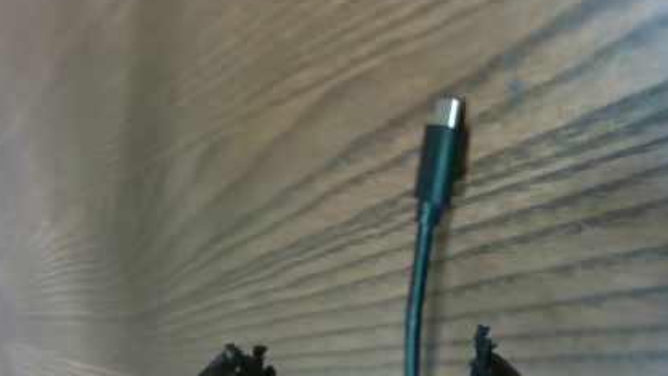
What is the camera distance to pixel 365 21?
15.5 centimetres

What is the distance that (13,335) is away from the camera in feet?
2.12

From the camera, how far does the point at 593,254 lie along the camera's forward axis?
0.12 metres

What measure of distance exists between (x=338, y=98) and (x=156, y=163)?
142mm

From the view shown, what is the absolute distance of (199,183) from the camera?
0.25 m

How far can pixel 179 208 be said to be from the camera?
10.49 inches

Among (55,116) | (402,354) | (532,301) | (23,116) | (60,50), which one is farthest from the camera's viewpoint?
(23,116)

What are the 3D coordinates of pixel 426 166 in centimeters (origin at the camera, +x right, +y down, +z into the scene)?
(2.5, -0.6, 13.9)

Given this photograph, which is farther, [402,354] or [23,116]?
[23,116]

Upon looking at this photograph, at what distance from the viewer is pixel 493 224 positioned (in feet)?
0.44

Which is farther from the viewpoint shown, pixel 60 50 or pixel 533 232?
pixel 60 50

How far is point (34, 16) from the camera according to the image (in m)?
0.37

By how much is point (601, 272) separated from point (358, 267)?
0.265 feet

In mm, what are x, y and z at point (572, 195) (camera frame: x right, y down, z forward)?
(56, 2, 118)

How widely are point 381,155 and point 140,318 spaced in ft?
0.78

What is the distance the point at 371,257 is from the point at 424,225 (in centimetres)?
3.3

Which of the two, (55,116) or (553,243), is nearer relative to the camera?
(553,243)

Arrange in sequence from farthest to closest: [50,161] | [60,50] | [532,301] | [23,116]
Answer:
[23,116]
[50,161]
[60,50]
[532,301]

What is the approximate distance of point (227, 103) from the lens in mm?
218

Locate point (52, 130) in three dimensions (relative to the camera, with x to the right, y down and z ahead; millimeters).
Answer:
(-203, -41, 391)

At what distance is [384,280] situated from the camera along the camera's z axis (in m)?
0.17

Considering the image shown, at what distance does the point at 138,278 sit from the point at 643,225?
0.29 metres
